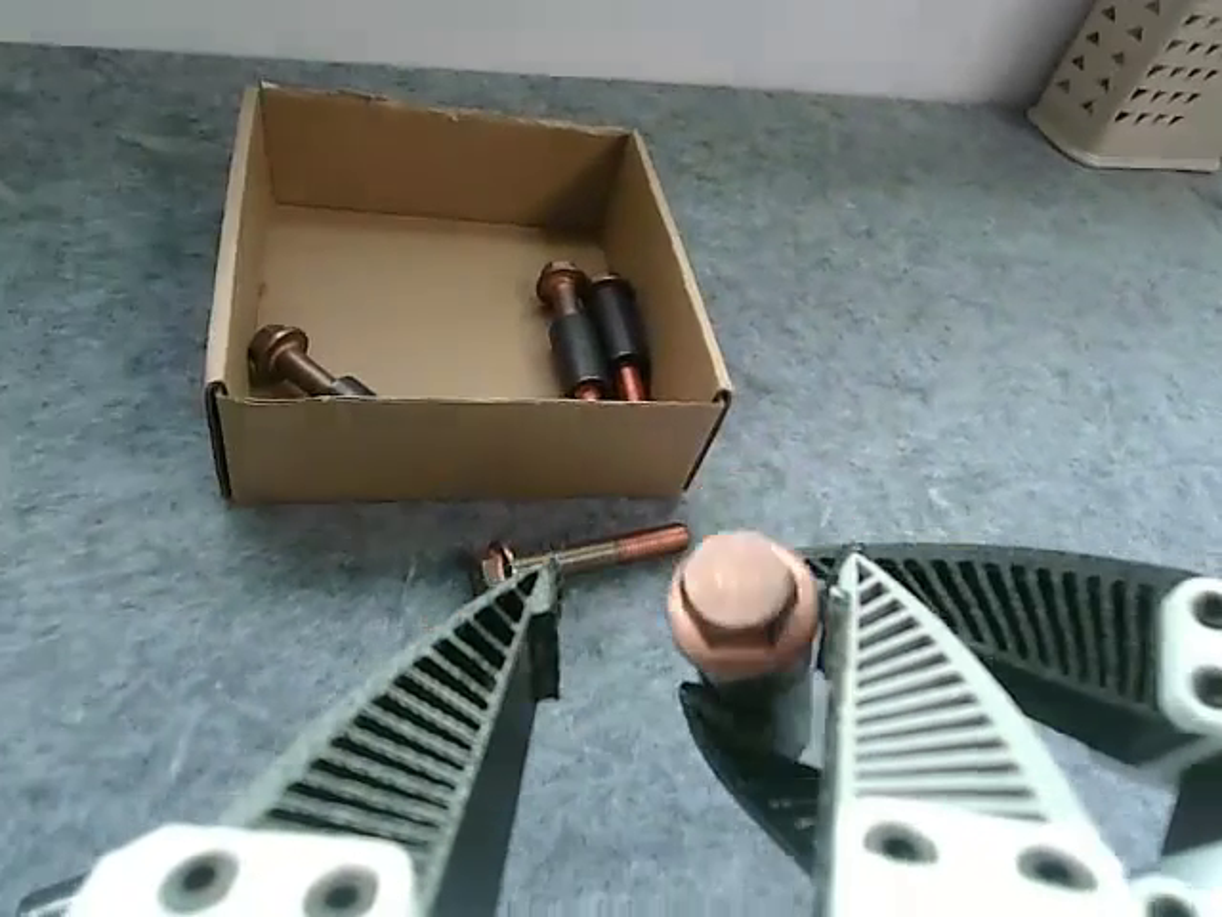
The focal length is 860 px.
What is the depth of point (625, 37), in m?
0.470
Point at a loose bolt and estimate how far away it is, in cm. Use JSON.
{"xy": [583, 554], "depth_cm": 27.0}
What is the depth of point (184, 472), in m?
0.265
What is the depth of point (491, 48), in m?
0.452
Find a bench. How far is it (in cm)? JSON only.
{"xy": [993, 383], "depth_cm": 39.1}
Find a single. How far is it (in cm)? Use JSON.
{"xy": [296, 362], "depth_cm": 28.0}
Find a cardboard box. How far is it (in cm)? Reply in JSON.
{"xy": [461, 446], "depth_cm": 25.9}
